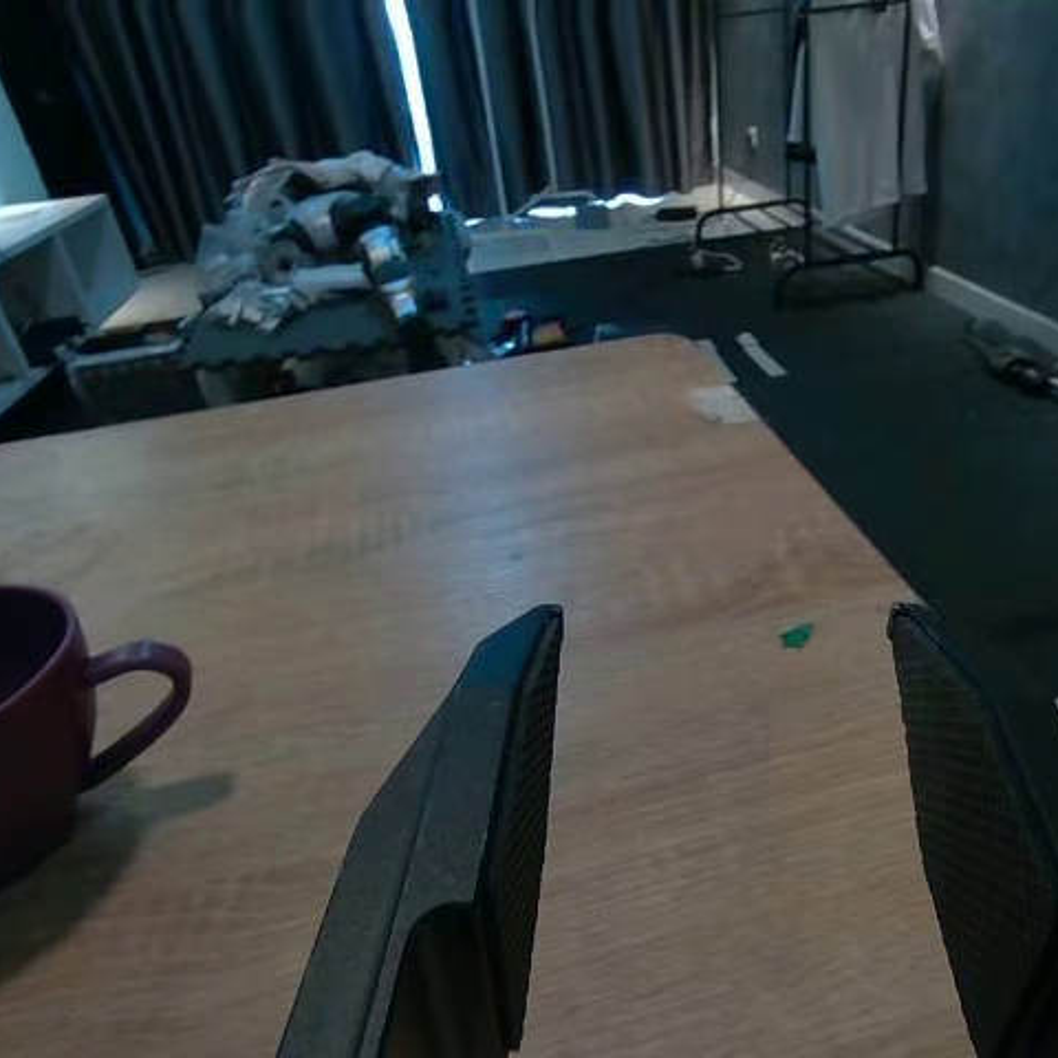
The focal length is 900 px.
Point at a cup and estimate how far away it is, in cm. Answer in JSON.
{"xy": [1, 728], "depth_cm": 23.2}
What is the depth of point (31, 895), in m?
0.26
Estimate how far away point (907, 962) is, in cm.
21.1
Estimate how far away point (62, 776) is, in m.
0.26
